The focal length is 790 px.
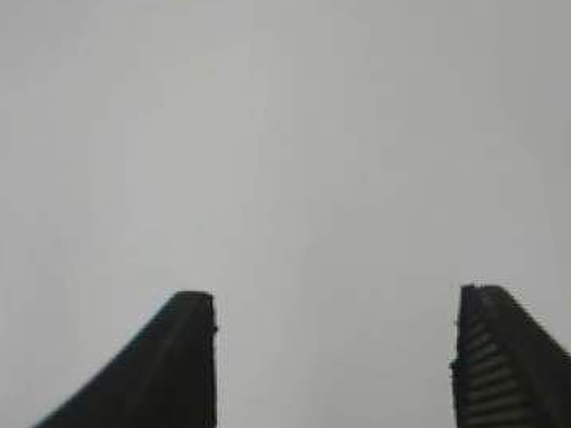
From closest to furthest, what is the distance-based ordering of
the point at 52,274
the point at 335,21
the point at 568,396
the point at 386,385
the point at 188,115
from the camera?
the point at 568,396 → the point at 386,385 → the point at 52,274 → the point at 188,115 → the point at 335,21

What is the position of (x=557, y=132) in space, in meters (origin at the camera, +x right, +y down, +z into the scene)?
(0.150, -0.045, 0.424)

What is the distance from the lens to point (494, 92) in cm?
44.2

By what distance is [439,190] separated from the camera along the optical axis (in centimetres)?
40.5

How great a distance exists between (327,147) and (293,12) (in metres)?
0.11

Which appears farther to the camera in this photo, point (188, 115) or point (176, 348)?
point (188, 115)

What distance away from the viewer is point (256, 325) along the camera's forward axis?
36.7 cm

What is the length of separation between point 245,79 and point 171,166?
7.2 cm

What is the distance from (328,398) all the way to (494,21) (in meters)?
0.26

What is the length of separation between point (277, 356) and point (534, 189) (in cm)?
16.1

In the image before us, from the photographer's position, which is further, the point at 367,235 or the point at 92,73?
the point at 92,73

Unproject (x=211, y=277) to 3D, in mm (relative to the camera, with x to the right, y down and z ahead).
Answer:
(-35, 30, 381)

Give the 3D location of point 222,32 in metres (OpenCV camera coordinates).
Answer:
(-0.038, -0.110, 0.478)

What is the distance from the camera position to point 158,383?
9.1 cm

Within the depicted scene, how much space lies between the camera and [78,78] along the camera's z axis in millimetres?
459

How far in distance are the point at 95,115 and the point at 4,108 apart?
0.163 feet

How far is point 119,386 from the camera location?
91 millimetres

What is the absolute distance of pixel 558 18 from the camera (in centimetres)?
47.3

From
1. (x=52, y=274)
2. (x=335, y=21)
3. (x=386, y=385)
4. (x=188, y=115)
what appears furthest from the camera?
(x=335, y=21)

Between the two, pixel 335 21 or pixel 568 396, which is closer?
pixel 568 396

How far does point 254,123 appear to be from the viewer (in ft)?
1.43

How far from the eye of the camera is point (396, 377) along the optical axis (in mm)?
350

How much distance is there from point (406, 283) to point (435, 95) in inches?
4.91
